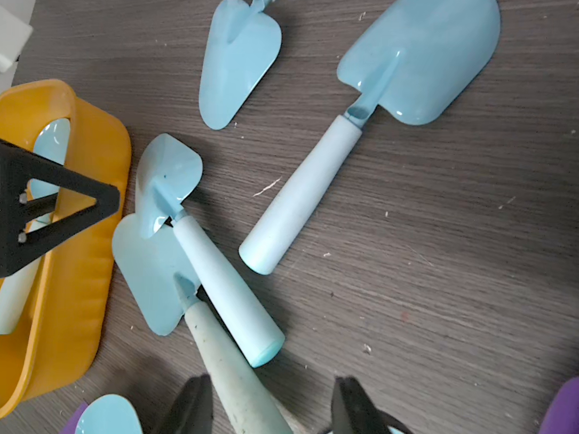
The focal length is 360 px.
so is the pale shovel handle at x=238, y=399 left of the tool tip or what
Yes.
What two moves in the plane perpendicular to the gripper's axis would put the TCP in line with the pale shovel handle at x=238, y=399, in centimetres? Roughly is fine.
Left 2 centimetres, down 10 centimetres.
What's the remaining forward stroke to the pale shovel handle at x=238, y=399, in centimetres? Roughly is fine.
About 7 centimetres.
